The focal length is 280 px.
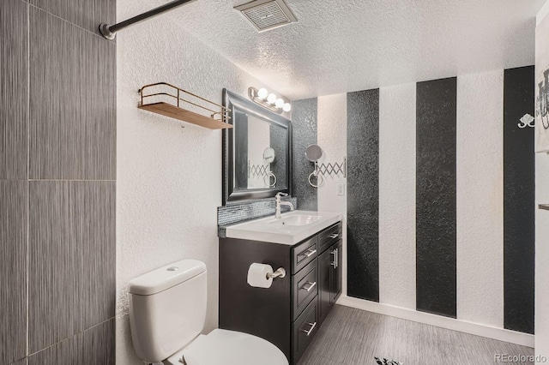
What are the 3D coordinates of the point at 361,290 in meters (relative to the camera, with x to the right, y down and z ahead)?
(0.88, 1.09, 2.81)

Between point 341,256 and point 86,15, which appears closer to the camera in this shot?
point 86,15

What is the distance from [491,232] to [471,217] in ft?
0.59

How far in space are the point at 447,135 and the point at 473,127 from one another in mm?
200

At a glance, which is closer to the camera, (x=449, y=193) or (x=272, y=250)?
(x=272, y=250)

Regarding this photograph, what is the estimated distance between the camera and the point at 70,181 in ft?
3.70

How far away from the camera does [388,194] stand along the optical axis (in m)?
2.70

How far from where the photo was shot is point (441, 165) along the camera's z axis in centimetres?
249

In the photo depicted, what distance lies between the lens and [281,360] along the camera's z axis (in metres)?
1.33

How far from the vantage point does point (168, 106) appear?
1377 millimetres

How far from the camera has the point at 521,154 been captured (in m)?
2.21

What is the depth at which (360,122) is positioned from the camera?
2822 millimetres

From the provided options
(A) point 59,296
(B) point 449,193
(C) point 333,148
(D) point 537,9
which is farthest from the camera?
(C) point 333,148

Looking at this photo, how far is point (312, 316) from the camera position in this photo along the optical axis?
2092mm

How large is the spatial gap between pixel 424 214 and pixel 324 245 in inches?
39.2

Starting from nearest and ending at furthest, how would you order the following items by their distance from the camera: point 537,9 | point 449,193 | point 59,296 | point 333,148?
1. point 59,296
2. point 537,9
3. point 449,193
4. point 333,148

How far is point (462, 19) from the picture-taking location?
161cm

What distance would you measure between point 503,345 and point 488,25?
2.36 metres

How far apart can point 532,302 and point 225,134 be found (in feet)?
8.96

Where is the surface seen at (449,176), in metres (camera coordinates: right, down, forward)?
(1.55, -0.06, 2.46)

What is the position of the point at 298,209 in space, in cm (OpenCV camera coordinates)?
(27, 30, 312)

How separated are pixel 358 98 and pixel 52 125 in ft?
8.31

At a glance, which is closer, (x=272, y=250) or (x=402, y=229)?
(x=272, y=250)
